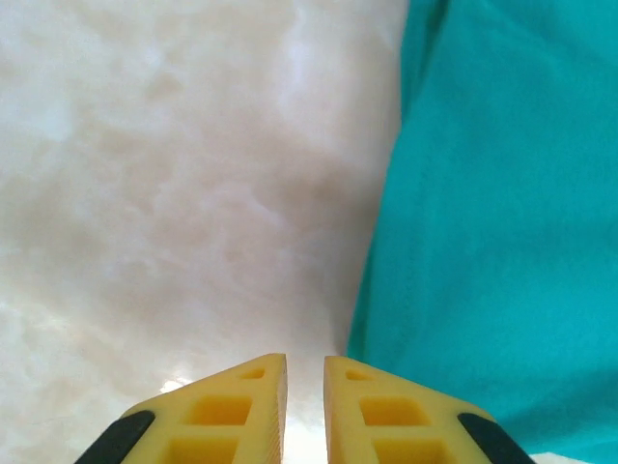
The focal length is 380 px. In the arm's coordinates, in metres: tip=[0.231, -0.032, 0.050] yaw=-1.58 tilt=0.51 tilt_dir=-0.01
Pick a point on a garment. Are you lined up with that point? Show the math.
Garment: pixel (488, 304)
Going straight down, the gripper lands at: (305, 337)
Offset right in the image ≈ 0.064 m
Offset up in the image ≈ 0.013 m
Image right, in the arm's axes = (cos(yaw), sin(yaw)) = (cos(-1.58), sin(-1.58)) = (-0.009, -1.000)
Image up, in the arm's axes = (-sin(yaw), cos(yaw)) = (1.000, -0.009)
Move = offset right · image right + offset up · image up = 0.064 · (-0.009, -1.000) + 0.013 · (1.000, -0.009) = (0.012, -0.064) m
Goal = tip + move = (0.231, -0.032) + (0.012, -0.064) = (0.243, -0.096) m
Length of the move = √(0.012² + (-0.064)²) = 0.065 m
Lined up (within 0.02 m)? 0.065 ≥ 0.02, so no
